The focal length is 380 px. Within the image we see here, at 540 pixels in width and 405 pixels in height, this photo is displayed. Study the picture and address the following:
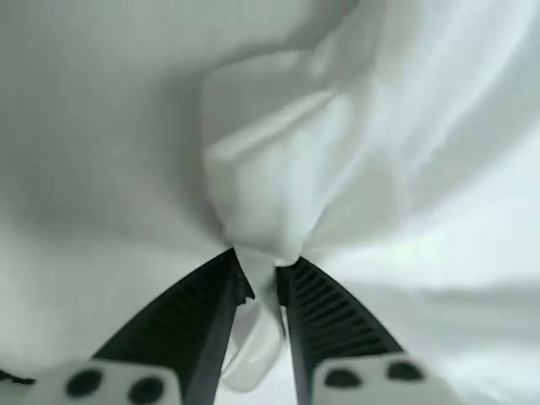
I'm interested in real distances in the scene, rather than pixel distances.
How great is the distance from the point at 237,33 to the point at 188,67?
0.046ft

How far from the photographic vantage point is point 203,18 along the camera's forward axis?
0.085 meters

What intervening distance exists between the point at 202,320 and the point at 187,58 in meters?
0.063

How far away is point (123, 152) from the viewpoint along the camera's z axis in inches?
3.99

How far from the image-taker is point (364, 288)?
0.146m

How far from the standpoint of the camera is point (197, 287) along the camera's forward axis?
10.6 cm

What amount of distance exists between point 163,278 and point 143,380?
0.173 feet

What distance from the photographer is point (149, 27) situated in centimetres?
8.6

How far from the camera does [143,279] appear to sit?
0.122 meters

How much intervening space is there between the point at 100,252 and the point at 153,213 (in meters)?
0.024

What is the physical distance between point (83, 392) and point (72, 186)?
59 millimetres

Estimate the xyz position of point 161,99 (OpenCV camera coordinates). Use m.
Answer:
(-0.029, -0.026, 0.094)

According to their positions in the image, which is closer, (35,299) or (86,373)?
(86,373)

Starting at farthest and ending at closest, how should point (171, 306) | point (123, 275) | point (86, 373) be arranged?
point (123, 275) → point (171, 306) → point (86, 373)

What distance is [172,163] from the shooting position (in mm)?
103

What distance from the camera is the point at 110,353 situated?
8.2cm

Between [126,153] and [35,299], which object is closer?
[126,153]

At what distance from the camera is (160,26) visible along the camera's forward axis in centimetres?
8.6

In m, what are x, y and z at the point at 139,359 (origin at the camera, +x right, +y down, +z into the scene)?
(-0.029, 0.033, 0.081)

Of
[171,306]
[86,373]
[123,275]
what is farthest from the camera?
[123,275]

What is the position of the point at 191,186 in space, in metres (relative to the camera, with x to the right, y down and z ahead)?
(-0.024, -0.004, 0.106)

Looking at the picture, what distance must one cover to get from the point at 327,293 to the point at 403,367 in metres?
0.031
